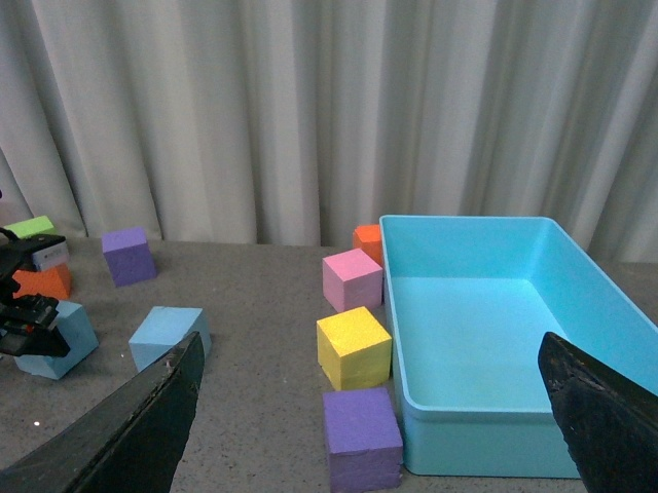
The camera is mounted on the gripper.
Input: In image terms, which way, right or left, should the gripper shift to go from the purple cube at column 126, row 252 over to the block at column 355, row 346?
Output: Right.
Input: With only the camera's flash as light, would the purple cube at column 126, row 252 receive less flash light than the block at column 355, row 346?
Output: Yes.
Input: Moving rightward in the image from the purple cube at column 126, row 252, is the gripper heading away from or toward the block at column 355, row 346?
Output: Toward.
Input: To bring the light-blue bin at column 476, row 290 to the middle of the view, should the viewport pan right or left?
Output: Right.
